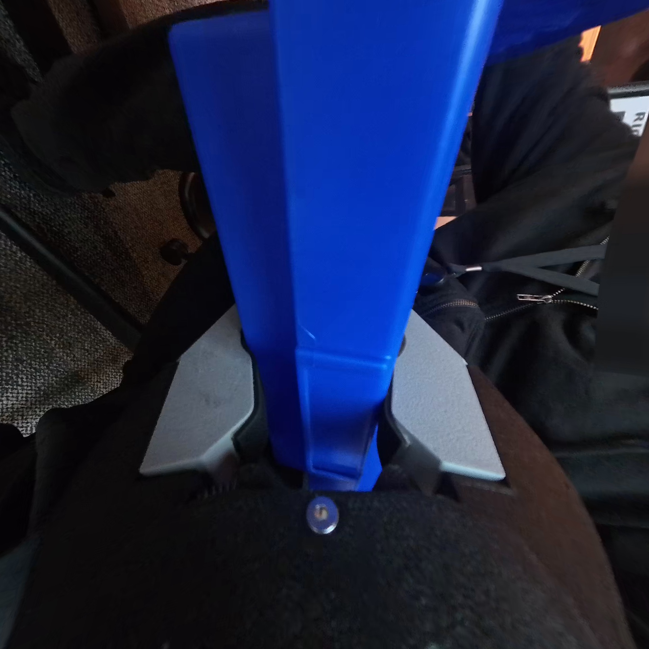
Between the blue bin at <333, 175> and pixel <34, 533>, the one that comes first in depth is the blue bin at <333, 175>.
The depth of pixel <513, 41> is 11.2 cm.
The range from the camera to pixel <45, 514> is 13.1 cm.
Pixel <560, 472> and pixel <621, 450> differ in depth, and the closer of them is pixel <560, 472>.
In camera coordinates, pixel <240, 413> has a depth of 7.3 cm.
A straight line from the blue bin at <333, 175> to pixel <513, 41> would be 13.3 cm long.
